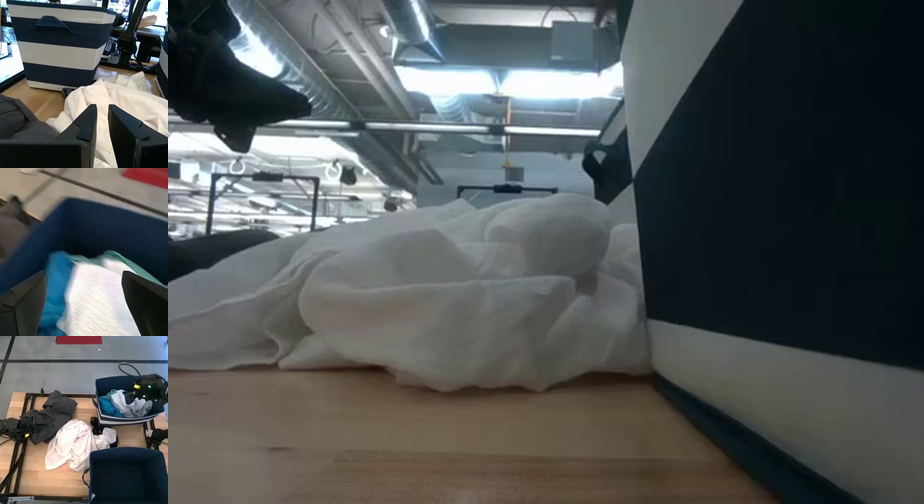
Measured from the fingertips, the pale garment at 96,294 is 6 inches away.
